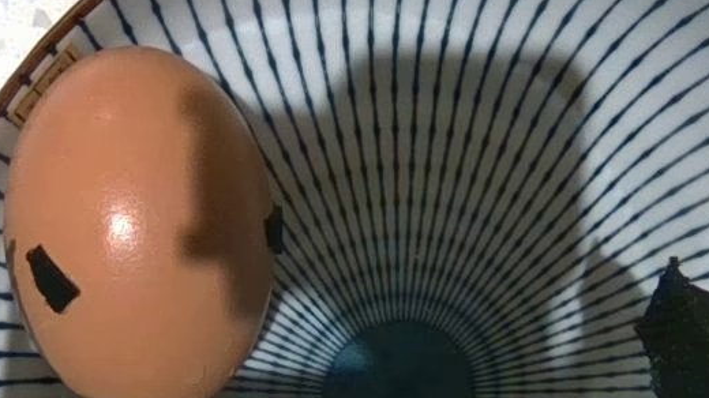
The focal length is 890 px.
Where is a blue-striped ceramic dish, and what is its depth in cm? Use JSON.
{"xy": [580, 115], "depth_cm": 15.6}
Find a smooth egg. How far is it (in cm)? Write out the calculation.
Pixel: (137, 229)
Endpoints: (3, 231), (276, 231)
Size in pixels = 276 - 3 = 273 px
Real size ≈ 4.0 cm
Depth = focal length * real size / size in pixels = 890 * 4.0 / 273 = 13.0 cm
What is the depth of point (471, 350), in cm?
17.2
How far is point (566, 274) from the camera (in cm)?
16.8
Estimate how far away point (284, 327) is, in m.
0.167
